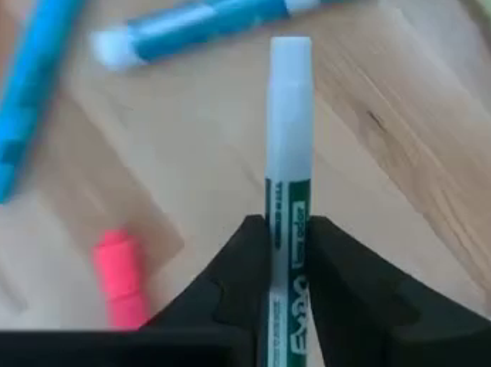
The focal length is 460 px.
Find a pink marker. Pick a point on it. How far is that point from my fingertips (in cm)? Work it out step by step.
Where the fingertips would meet: at (287, 230), depth ≈ 10.9 cm
Pink marker: at (117, 261), depth ≈ 19.9 cm
Forward = object depth - fingertip depth = 19.9 - 10.9 = 9.0 cm
Right of the fingertips ≈ -6.5 cm
Down from the fingertips ≈ 2.9 cm
Straight-line distance = sqrt(forward^2 + right^2 + down^2) = sqrt(9.0^2 + (-6.5)^2 + 2.9^2) = 11.5 cm
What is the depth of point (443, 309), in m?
0.063
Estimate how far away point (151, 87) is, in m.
0.206
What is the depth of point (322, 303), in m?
0.087
